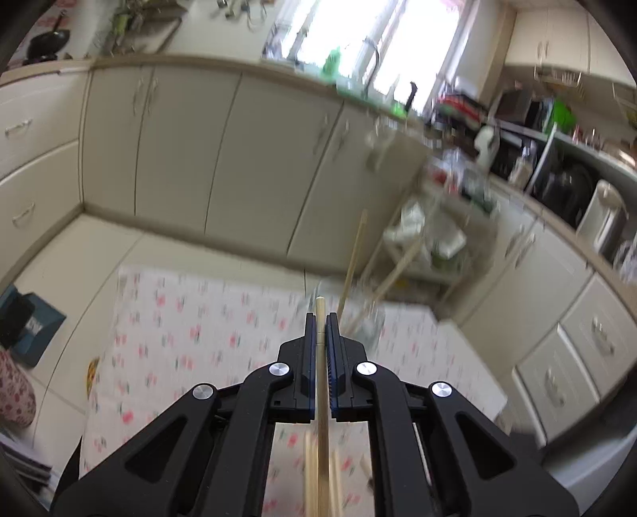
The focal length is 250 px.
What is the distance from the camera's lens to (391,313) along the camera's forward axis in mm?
409

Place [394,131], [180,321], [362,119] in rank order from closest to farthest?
[180,321] < [394,131] < [362,119]

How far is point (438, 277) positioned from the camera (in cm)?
87.4

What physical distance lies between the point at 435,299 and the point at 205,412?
114.2cm

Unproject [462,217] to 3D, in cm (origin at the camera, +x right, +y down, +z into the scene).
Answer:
(54.9, -15.7, 80.2)

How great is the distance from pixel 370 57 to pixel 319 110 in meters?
0.84

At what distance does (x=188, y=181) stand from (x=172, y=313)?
777 mm

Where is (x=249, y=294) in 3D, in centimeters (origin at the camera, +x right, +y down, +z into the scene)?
(-9.4, 5.0, 33.4)

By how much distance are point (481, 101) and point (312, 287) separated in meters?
1.58

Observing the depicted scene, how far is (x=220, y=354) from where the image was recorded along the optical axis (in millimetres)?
243

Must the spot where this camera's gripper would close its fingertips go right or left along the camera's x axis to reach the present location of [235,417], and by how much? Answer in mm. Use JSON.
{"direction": "left", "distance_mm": 23}

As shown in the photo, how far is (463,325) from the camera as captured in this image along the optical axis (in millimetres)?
921

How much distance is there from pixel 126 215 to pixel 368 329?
1192 millimetres

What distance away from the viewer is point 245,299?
1.060 feet

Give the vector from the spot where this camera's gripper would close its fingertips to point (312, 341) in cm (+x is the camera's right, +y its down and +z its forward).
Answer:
(-0.2, 0.1, -2.8)

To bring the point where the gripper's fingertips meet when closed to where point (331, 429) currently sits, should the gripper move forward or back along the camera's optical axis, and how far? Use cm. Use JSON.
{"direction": "forward", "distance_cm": 8.4}

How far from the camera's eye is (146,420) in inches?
5.69

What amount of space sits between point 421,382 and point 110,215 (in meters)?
1.35

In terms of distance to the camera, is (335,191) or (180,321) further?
(335,191)

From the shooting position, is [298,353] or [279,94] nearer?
[298,353]

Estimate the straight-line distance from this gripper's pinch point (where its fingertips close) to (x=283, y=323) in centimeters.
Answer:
19.8

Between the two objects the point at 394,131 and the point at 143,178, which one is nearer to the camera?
the point at 394,131

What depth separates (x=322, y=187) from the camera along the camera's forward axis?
0.91 m

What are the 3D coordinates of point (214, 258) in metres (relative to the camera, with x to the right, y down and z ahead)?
(-0.445, -0.003, 1.004)

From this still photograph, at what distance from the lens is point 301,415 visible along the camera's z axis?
65 mm

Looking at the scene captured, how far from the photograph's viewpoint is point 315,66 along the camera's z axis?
43.41 inches

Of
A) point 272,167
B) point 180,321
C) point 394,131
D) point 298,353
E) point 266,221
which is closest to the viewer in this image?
point 298,353
